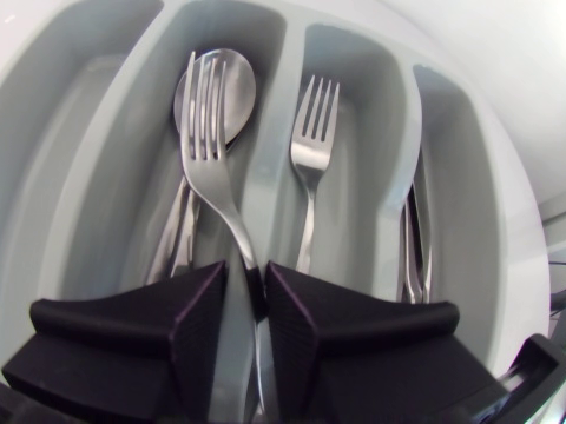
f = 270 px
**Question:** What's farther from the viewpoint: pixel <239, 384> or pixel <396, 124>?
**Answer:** Pixel <396, 124> is the more distant one.

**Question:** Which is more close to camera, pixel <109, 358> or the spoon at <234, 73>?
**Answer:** Pixel <109, 358> is nearer.

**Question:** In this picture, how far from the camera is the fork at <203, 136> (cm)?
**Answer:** Approximately 12.8cm.

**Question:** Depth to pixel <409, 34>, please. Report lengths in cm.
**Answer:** Maybe 25.2cm.

